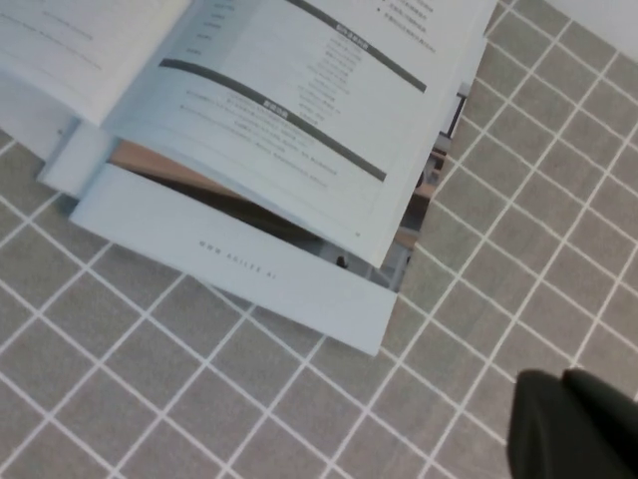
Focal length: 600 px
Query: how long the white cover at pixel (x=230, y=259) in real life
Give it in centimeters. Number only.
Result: 21.1
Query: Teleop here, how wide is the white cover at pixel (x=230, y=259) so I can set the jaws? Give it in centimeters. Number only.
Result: 4.5
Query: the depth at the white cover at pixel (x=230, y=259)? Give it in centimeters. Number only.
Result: 39.1
